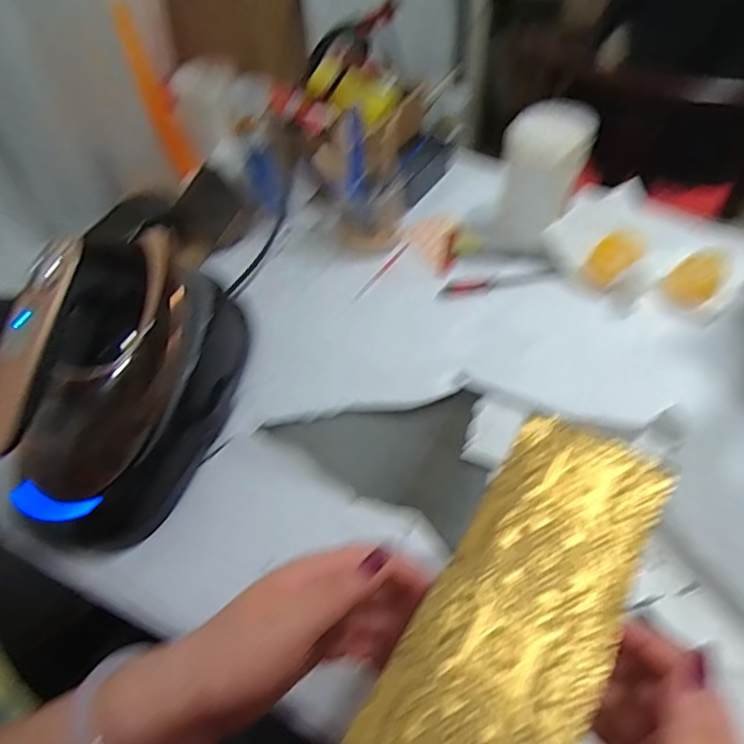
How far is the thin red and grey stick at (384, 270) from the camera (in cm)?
69.5
